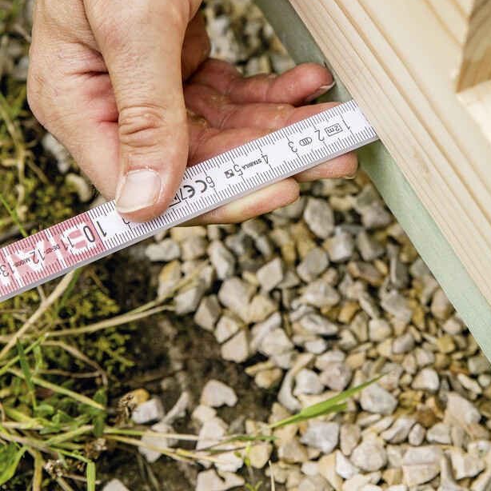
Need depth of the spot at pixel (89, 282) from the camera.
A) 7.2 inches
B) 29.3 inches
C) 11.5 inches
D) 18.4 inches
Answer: D
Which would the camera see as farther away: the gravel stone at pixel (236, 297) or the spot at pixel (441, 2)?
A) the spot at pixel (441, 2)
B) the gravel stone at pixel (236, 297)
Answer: B
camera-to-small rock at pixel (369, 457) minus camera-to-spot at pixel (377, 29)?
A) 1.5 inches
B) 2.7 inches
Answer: B
